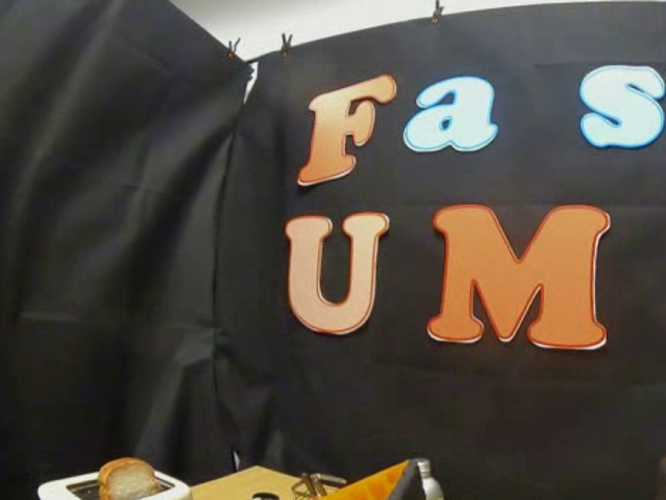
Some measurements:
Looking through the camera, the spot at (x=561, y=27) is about 37 inches away.
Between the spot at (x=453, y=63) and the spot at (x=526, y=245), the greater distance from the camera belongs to the spot at (x=453, y=63).
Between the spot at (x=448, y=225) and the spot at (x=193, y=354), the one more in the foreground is the spot at (x=448, y=225).
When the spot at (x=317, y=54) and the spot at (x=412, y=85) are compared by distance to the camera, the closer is the spot at (x=412, y=85).
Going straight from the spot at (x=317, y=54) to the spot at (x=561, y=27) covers 30 inches.
